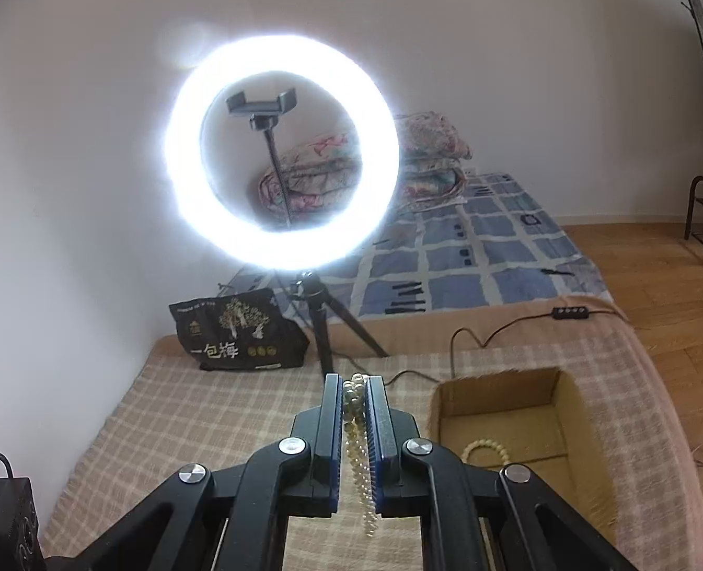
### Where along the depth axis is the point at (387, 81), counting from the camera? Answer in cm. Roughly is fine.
125 cm

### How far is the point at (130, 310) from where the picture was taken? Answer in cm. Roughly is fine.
60 cm

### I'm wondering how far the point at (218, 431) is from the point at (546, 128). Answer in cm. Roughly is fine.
167 cm

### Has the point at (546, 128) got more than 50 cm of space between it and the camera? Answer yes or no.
yes

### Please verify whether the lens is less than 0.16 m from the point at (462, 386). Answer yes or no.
no

